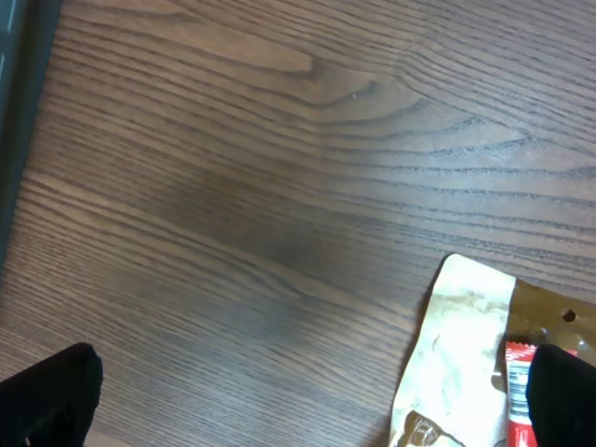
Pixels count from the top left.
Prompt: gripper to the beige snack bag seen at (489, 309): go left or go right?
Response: right

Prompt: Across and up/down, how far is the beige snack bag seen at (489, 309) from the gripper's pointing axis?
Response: right by 4.3 inches and down by 3.1 inches

